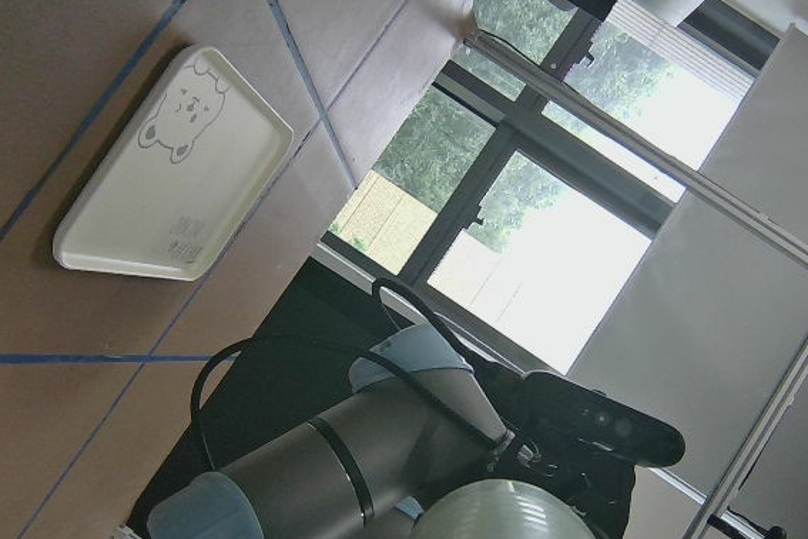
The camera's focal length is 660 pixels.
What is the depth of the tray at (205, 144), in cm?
64.3
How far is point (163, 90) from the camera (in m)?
0.525
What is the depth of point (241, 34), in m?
0.602
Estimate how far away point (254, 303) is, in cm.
115.3
